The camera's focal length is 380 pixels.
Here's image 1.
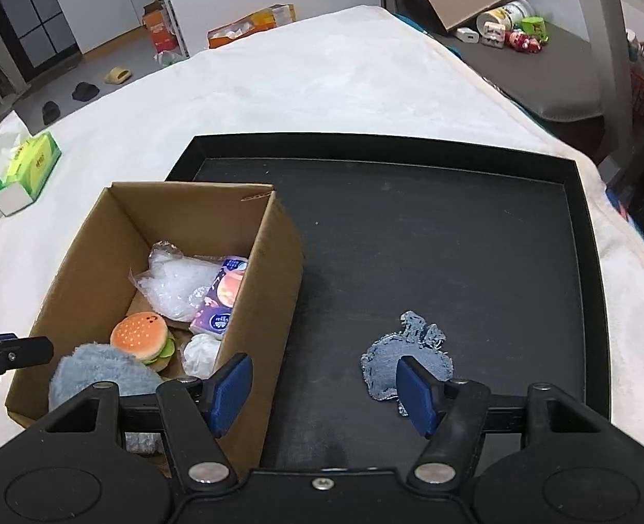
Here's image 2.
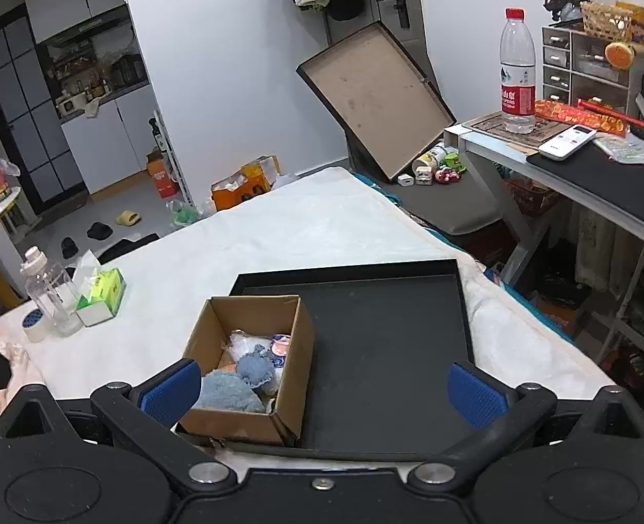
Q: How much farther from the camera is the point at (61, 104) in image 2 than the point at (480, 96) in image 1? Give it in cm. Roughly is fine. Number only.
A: 180
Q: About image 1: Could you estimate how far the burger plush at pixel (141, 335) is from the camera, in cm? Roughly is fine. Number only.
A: 26
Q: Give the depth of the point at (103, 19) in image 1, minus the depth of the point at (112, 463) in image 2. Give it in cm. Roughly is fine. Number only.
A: 185
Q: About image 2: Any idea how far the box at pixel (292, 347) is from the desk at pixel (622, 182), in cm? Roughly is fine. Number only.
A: 52
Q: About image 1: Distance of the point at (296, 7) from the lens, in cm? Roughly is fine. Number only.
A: 137
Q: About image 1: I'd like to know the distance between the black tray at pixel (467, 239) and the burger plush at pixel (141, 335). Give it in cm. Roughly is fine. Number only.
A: 28
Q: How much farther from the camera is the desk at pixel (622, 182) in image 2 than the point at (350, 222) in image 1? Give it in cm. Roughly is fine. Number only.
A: 7
